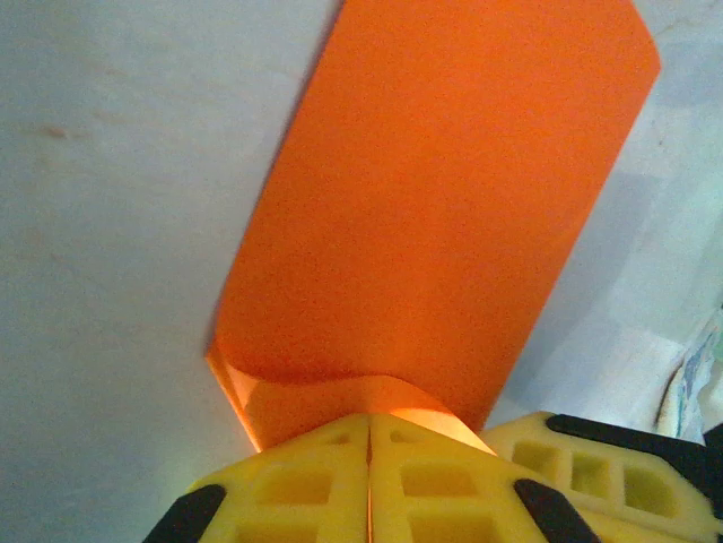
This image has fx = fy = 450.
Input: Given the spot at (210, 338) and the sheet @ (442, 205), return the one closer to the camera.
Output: the spot at (210, 338)
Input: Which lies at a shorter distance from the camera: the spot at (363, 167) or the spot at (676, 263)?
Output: the spot at (363, 167)
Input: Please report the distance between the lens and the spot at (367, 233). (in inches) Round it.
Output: 3 inches
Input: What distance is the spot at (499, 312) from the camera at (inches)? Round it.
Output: 5 inches
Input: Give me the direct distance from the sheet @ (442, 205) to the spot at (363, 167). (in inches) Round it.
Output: 1 inch
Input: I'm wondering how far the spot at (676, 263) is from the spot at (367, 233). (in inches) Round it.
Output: 9 inches
